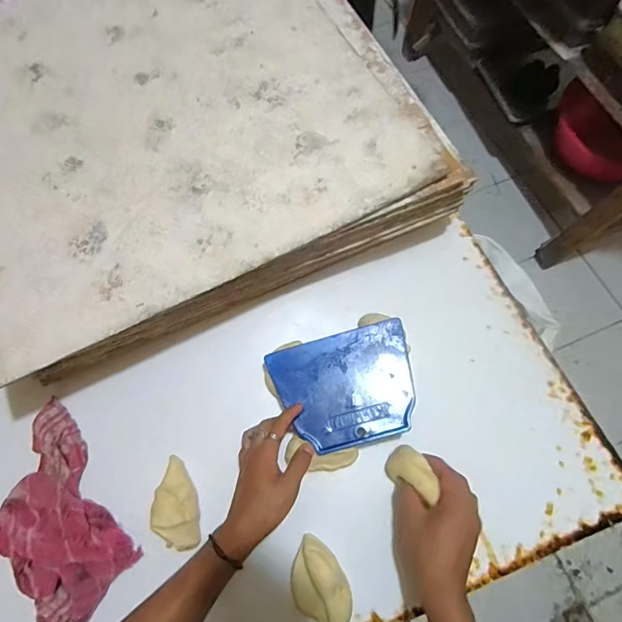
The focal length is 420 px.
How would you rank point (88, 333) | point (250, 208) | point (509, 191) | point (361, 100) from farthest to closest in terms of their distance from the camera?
point (509, 191) > point (361, 100) > point (250, 208) > point (88, 333)

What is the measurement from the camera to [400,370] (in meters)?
0.51

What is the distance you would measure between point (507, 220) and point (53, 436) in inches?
59.75

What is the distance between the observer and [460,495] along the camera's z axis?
449mm

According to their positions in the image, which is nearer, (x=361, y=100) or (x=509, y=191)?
(x=361, y=100)

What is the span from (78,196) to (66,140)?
3.72 inches

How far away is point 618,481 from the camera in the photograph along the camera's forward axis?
519 mm

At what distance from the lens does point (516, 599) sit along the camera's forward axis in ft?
3.84

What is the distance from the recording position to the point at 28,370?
16.52 inches

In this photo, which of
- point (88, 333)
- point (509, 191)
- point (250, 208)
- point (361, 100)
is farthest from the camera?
point (509, 191)

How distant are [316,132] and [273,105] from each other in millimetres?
72

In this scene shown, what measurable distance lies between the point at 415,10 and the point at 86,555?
1955 mm

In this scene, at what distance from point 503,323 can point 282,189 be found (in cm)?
33.3

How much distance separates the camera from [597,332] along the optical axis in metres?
1.38

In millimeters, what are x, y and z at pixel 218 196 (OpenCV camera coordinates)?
(-114, -140, 493)

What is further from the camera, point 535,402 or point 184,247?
point 535,402

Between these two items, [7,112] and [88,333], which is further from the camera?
[7,112]

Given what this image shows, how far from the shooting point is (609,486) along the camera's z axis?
1.692 feet

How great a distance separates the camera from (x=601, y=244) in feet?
5.00

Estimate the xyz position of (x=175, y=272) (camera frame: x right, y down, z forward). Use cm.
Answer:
(-15.6, -4.4, 45.9)

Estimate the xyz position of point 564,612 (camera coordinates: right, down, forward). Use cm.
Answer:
(64.0, 77.3, 116.4)

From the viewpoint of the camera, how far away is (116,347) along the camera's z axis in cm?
51.3

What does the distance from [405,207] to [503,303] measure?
19.3 centimetres
